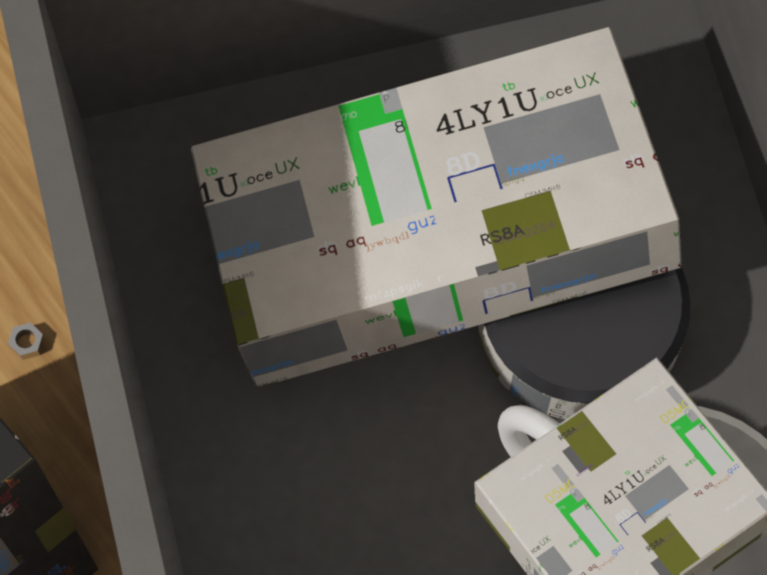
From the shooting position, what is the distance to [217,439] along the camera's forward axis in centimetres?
90.3

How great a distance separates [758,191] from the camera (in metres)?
0.934

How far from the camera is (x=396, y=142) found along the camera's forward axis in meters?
0.879

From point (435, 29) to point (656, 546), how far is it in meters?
0.292

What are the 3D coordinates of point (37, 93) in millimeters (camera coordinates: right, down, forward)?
(-122, -68, 772)

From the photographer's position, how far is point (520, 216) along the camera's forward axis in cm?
85.5

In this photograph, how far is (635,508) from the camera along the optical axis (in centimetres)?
76.2

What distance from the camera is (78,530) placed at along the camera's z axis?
894 millimetres

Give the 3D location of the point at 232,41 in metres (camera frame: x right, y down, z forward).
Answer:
(-0.063, -0.103, 0.917)

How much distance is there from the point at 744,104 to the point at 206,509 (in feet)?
0.924

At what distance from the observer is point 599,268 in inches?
33.99

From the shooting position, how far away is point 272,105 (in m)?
0.953

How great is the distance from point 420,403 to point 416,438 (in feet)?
0.049

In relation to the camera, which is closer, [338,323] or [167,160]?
[338,323]

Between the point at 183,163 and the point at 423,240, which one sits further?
the point at 183,163

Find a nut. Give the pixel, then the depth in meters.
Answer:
(21, 332), 0.917 meters

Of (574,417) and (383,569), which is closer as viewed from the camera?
(574,417)

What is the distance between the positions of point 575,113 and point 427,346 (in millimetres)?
119
